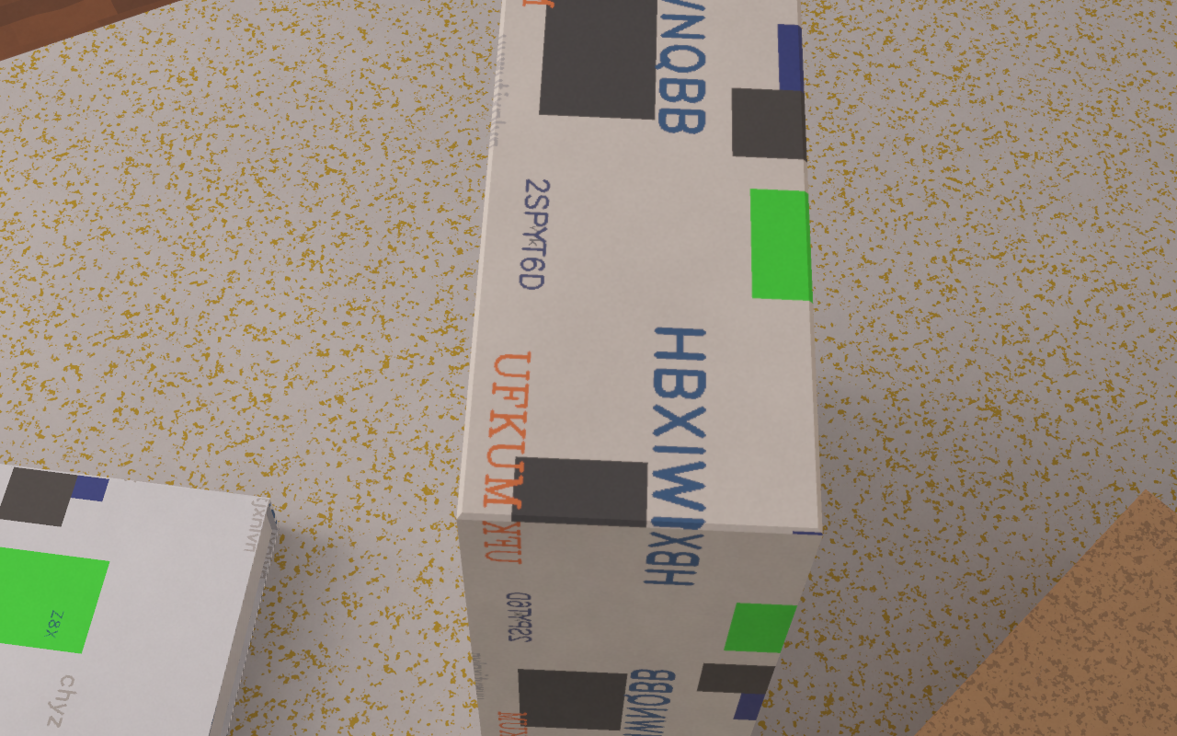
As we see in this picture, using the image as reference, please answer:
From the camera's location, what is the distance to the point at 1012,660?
0.479 m

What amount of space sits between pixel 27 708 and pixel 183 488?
3.43 inches

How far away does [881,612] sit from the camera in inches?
21.63

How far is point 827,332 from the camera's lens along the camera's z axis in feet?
1.993

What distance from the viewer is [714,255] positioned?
26.6cm

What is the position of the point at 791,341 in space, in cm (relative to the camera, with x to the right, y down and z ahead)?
(3.3, -0.4, 25.8)

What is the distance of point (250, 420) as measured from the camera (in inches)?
22.92

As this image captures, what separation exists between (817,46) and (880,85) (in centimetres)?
3.3

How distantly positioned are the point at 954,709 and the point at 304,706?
212 mm

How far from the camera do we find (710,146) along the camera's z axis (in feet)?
0.912

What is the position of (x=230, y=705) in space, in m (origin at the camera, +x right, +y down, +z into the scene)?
(-0.119, 0.112, 0.526)

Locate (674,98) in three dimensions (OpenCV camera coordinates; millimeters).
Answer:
(15, -48, 283)

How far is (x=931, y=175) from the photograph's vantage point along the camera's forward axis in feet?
2.123

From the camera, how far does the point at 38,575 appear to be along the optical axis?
1.719 feet

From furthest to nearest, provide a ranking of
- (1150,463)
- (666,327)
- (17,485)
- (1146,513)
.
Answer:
1. (1150,463)
2. (17,485)
3. (1146,513)
4. (666,327)

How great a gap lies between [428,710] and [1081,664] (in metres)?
0.210

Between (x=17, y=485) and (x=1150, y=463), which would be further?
(x=1150, y=463)

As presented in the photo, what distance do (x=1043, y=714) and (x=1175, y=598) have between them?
0.060m

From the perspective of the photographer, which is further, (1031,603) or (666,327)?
(1031,603)

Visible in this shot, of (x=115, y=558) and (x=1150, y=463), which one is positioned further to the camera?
(x=1150, y=463)

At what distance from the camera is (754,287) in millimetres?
263

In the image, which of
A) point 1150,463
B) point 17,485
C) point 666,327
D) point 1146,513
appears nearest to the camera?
point 666,327

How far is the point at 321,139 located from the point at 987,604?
32.0 cm
